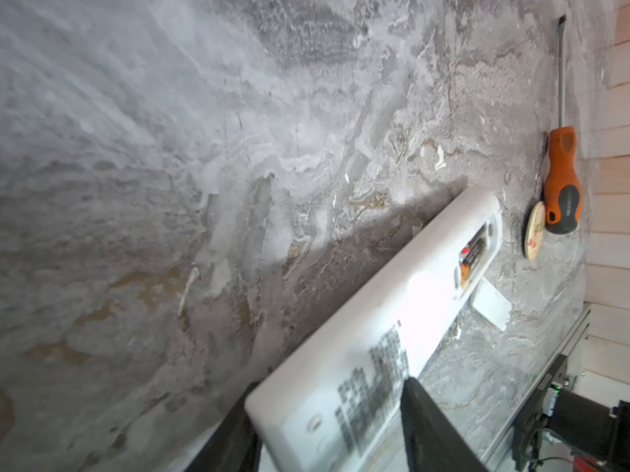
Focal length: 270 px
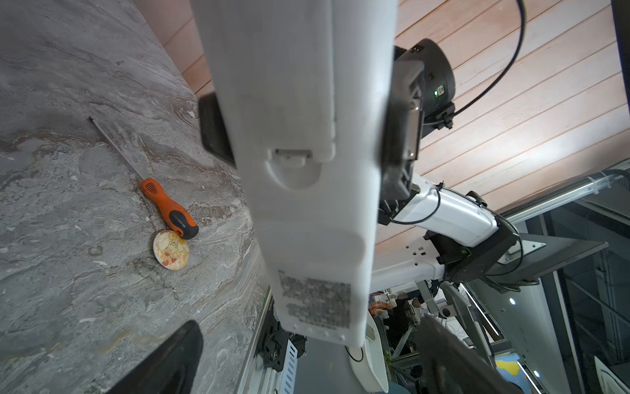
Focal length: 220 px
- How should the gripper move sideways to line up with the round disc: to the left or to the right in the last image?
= left
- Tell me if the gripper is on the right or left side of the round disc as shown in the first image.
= left
